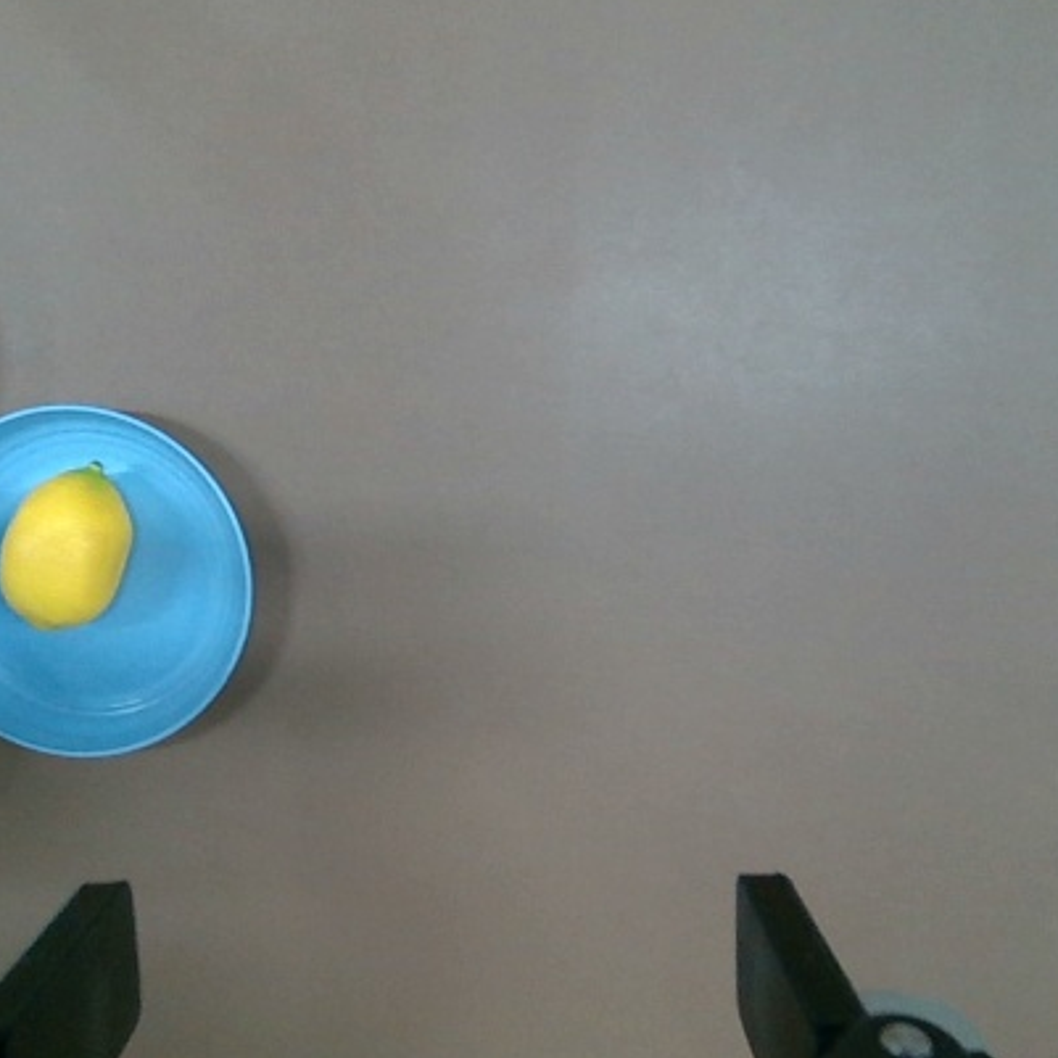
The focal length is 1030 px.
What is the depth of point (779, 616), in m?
0.58
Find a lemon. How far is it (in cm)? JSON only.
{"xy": [67, 550], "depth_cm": 52.0}
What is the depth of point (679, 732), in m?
0.59
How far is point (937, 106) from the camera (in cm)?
54.8
